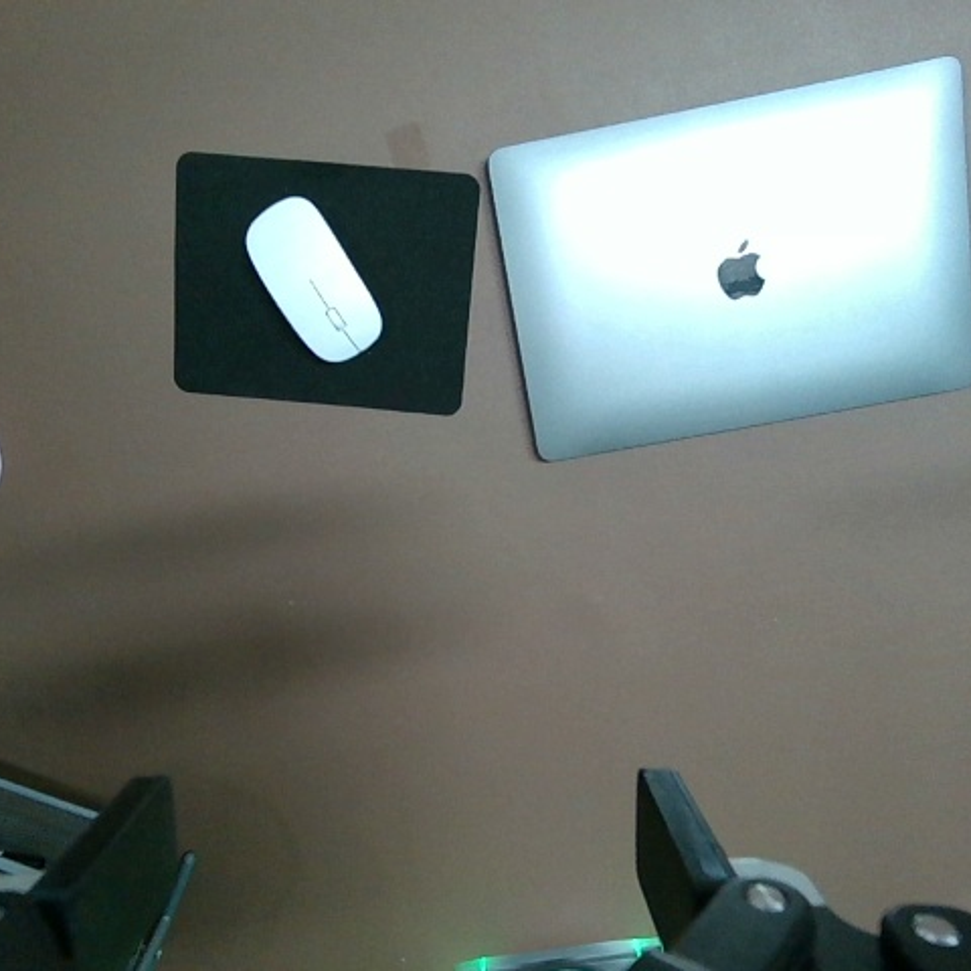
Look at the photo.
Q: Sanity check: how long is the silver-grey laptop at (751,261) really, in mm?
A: approx. 303 millimetres
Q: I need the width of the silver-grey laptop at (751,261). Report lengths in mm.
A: approx. 208 millimetres
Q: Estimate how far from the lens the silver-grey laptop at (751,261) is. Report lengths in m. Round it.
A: approx. 0.52 metres
